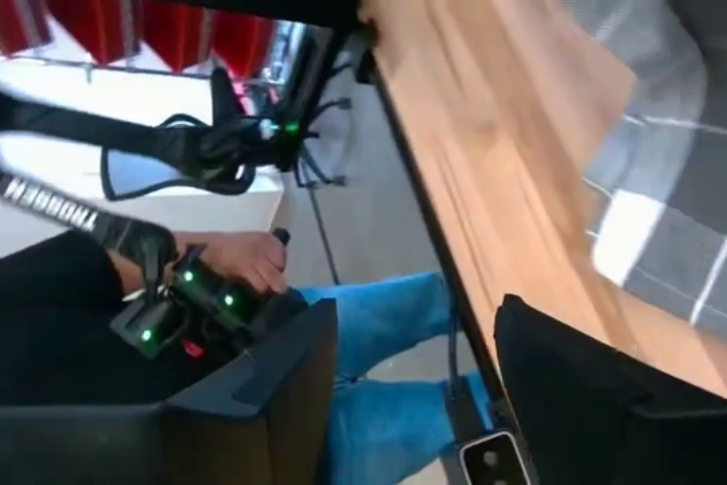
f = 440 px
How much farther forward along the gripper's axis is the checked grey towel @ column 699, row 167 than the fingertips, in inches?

Around 3.7 inches

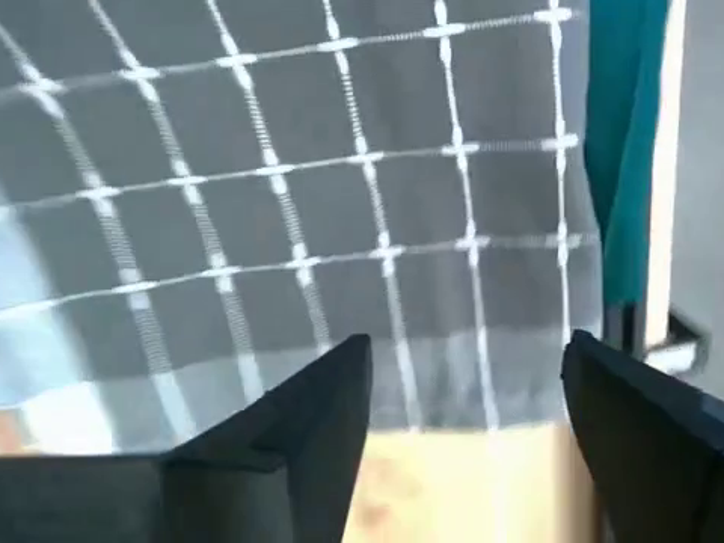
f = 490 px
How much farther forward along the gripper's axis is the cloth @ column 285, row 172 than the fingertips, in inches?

Around 4.5 inches

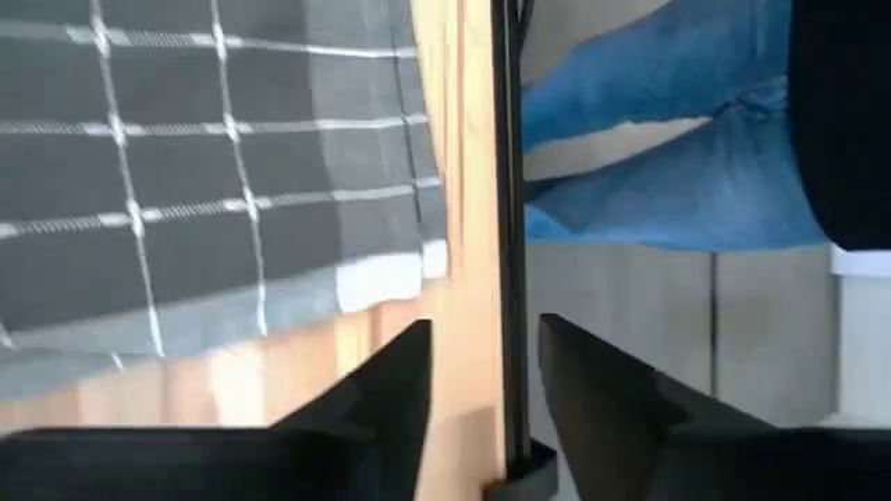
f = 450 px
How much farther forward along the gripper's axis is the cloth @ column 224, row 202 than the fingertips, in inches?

Around 2.7 inches

